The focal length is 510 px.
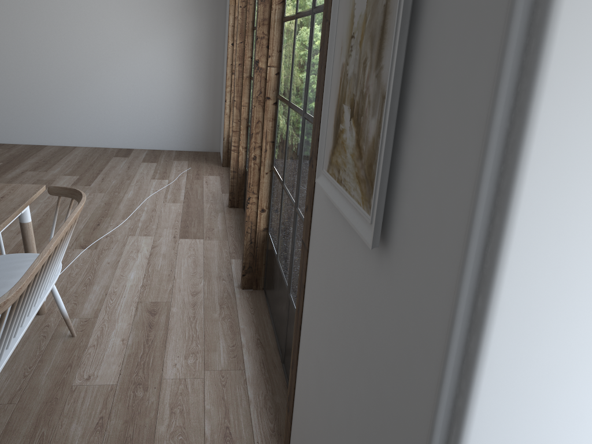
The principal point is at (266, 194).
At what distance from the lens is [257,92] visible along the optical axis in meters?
3.04

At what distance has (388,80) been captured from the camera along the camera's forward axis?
79cm

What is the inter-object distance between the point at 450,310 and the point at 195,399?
1.94 m

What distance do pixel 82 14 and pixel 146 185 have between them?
2914mm

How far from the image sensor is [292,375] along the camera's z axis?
5.13ft

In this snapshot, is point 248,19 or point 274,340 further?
point 248,19

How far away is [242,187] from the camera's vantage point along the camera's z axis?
5.02 metres

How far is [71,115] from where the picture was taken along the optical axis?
7.26 m

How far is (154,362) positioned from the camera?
2.55m

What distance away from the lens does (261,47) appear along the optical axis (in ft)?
9.73

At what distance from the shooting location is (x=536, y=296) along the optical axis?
1.84ft

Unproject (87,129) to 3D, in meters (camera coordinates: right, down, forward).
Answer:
(-2.57, -0.93, 7.34)

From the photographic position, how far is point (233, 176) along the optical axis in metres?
4.99

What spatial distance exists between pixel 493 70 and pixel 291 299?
6.44ft

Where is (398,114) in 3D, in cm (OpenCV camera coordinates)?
(21, -13, 81)

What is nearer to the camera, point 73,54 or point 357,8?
point 357,8

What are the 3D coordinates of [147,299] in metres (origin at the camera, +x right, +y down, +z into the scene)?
(-0.74, 0.65, 3.17)

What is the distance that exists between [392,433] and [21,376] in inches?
84.1

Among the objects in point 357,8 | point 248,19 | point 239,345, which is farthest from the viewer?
point 248,19

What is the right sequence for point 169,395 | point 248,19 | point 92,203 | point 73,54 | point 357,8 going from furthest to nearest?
point 73,54 → point 92,203 → point 248,19 → point 169,395 → point 357,8

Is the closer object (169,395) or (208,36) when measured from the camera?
(169,395)

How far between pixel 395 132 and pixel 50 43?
718cm

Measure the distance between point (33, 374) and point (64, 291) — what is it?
0.84 m
